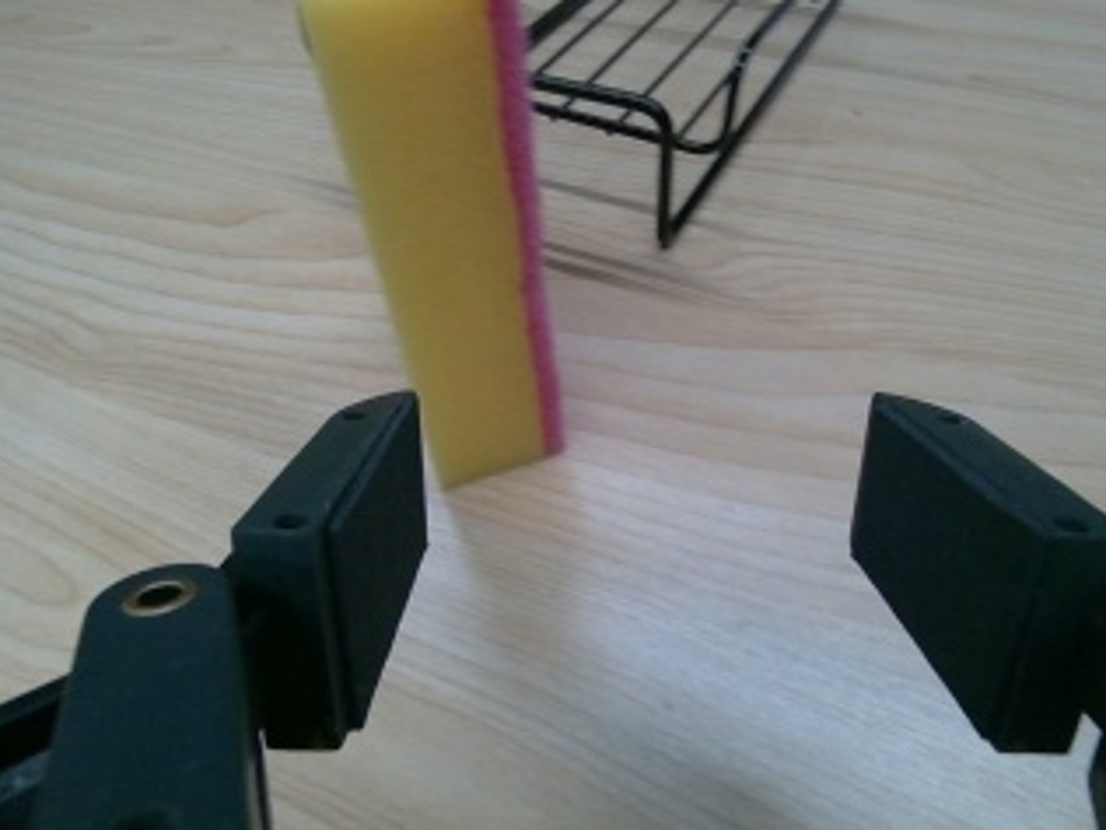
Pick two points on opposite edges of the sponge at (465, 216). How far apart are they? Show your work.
Real size: about 2.8 cm
Edges: (372, 244), (537, 195)
Size in the image = sqrt((537 - 372)^2 + (244 - 195)^2) = 172 px
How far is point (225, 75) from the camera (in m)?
0.319
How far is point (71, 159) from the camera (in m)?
0.281
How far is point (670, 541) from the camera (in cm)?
16.3
